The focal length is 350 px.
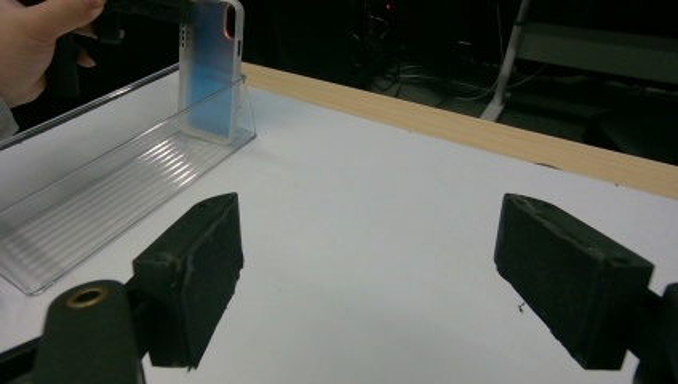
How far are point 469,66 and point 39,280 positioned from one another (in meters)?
2.019

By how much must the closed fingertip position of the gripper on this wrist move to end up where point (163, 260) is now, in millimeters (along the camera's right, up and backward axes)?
(-40, -6, 51)

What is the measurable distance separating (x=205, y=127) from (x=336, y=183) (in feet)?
0.560

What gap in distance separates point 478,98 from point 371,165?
1.567m

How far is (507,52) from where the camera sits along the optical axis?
144.6cm

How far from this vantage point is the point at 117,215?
12.52 inches

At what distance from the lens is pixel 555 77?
1.763m

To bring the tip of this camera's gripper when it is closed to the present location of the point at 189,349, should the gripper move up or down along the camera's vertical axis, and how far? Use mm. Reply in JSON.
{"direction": "down", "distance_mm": 23}

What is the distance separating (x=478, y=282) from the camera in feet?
0.820

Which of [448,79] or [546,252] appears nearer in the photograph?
[546,252]

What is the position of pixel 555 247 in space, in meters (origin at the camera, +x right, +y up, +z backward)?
(0.047, -0.012, -0.074)

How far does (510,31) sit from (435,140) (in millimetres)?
1489

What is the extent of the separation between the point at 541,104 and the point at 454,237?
1.694 meters

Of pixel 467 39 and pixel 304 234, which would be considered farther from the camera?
pixel 467 39

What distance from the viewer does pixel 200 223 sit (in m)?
0.076

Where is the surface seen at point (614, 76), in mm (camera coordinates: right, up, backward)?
(1360, 567, -1696)

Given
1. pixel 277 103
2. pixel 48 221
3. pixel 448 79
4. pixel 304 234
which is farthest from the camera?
pixel 448 79

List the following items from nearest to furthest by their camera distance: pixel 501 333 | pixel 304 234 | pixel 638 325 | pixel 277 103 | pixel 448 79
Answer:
pixel 638 325, pixel 501 333, pixel 304 234, pixel 277 103, pixel 448 79

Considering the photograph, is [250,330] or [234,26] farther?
[234,26]

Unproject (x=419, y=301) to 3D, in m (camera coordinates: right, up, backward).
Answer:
(0.057, -0.077, -0.242)

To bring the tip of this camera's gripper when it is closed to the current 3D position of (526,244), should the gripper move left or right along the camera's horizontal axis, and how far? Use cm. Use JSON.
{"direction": "right", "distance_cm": 3.7}

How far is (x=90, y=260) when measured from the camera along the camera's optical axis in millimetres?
281

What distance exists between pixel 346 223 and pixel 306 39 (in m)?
1.478

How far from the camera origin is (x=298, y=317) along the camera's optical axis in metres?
0.237

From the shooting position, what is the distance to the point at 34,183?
1.163 feet

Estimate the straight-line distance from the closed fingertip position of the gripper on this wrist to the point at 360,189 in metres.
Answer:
0.218

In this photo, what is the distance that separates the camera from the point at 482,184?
0.325 meters
